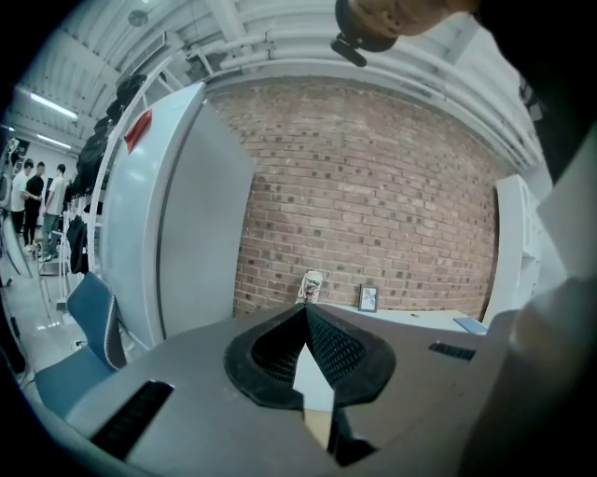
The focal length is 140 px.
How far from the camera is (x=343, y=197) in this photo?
769 millimetres

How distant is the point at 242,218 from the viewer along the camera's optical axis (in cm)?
73.9

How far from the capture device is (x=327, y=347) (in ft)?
0.248

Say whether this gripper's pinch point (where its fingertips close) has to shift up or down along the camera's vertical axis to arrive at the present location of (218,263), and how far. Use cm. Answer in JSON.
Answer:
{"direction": "down", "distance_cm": 7.1}

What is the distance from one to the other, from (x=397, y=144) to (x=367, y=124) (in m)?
0.248

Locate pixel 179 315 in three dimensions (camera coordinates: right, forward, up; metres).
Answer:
(-0.412, 0.350, -0.272)

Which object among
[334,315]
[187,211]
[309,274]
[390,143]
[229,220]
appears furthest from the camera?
[390,143]

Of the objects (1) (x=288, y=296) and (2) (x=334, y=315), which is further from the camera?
(1) (x=288, y=296)

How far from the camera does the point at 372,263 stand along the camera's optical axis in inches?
29.21

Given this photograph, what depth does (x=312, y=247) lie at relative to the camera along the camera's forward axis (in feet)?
2.557

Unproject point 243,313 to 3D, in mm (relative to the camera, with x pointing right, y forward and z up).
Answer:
(-369, 807, -508)

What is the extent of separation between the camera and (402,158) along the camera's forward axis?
0.734m

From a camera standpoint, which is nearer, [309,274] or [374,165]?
[309,274]

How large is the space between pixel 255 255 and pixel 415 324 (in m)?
0.975

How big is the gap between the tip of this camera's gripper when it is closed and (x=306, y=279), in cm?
58.9

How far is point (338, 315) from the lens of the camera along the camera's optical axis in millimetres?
87

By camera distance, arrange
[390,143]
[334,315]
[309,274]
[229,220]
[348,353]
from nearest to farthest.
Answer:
[348,353] → [334,315] → [229,220] → [309,274] → [390,143]

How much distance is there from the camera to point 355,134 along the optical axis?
0.768 metres

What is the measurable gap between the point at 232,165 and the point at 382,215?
82.6cm

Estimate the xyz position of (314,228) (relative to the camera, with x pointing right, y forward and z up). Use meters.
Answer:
(0.080, 0.781, 0.039)

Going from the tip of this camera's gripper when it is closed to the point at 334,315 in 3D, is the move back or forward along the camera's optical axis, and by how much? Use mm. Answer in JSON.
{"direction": "back", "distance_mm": 22}

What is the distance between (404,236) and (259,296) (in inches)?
37.32

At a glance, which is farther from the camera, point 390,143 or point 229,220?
point 390,143

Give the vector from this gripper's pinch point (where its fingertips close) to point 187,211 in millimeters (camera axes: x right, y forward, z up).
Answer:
(-363, 255, 128)

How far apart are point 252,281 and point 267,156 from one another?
0.803m

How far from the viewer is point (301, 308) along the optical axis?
9.9 centimetres

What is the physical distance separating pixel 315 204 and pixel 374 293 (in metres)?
0.610
